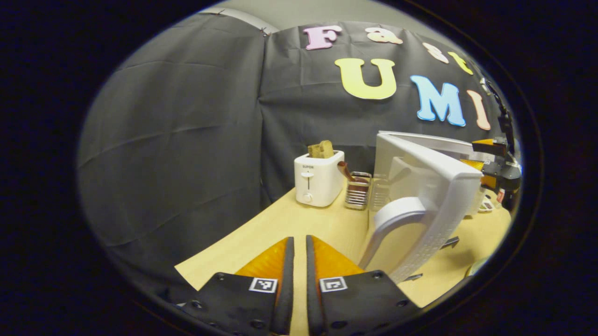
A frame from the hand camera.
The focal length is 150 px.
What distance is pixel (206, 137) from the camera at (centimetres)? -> 58.0
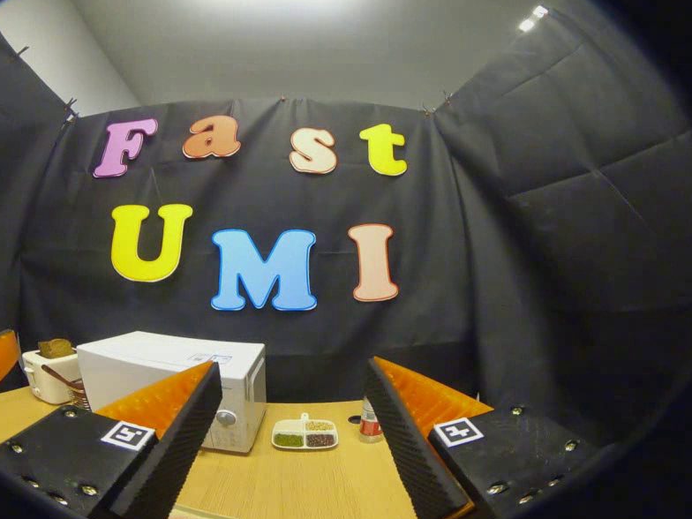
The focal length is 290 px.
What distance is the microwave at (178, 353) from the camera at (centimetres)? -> 50.3
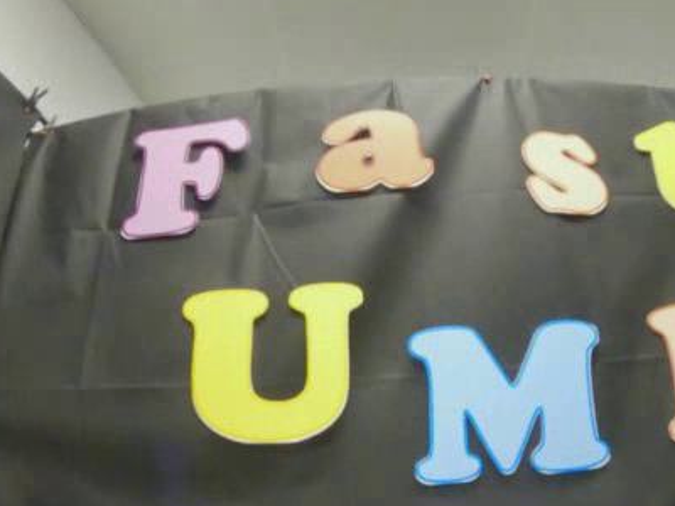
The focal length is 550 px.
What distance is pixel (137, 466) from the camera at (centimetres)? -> 89.1
